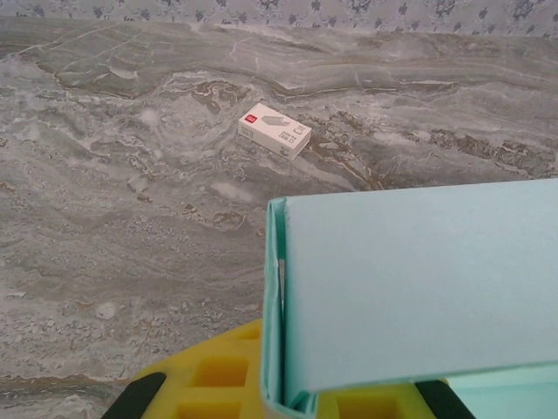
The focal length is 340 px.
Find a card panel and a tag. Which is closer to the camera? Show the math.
Card panel: pixel (419, 280), depth ~ 5.4 cm
Tag: pixel (275, 130), depth ~ 28.0 cm
Depths: 5.4 < 28.0
Answer: card panel
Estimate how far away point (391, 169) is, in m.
0.29
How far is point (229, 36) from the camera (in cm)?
38.7
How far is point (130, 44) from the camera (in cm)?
35.8
